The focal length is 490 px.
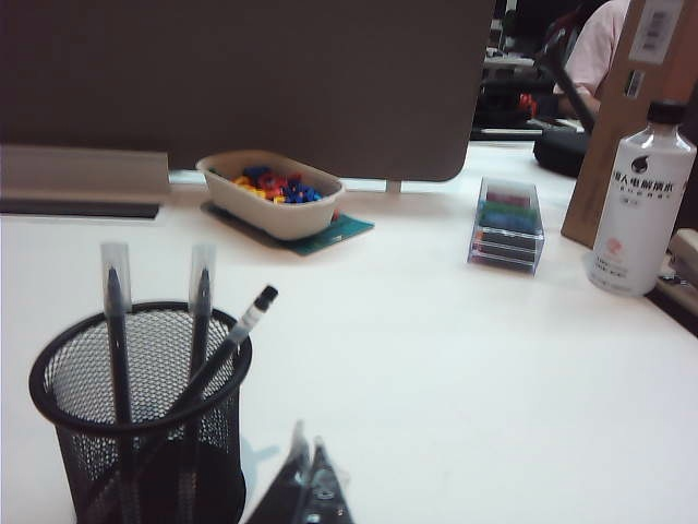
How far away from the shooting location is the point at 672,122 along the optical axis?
450 mm

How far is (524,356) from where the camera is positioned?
16.14 inches

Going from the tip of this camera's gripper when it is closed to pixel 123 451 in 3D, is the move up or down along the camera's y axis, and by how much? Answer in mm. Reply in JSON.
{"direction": "down", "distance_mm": 37}

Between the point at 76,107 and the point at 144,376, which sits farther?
the point at 76,107

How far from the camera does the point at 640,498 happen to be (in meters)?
0.29

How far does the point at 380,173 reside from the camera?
0.73 m

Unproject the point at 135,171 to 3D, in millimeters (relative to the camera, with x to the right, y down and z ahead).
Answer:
(-287, -116, 652)

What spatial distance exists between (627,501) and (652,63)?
17.62 inches

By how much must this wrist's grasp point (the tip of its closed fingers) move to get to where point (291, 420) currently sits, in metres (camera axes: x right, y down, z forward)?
(-0.033, 0.068, 0.229)

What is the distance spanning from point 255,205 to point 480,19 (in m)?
0.39

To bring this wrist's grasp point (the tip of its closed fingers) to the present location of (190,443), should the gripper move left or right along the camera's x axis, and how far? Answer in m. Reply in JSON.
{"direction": "left", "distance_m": 0.060}

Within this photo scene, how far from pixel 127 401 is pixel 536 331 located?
1.122 feet

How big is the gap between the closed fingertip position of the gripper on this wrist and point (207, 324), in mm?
166

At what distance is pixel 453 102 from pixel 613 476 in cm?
52.3

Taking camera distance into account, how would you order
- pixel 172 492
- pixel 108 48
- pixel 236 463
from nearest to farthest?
pixel 172 492 → pixel 236 463 → pixel 108 48

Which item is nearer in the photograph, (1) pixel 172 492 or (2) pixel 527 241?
(1) pixel 172 492

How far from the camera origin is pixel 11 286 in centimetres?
43.8

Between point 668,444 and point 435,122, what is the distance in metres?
0.50

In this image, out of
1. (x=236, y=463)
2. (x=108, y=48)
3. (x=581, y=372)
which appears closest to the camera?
(x=236, y=463)

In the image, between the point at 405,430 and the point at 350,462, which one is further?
the point at 405,430

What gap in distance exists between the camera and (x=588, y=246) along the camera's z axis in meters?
0.62

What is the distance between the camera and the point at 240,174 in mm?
649

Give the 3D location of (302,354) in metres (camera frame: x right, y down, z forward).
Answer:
(-0.041, 0.073, 0.387)

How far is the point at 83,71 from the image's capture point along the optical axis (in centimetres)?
62.0

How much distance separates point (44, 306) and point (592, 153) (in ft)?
1.97

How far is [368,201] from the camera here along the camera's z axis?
0.71 metres

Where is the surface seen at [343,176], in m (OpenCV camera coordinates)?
(-0.018, -0.123, 0.725)
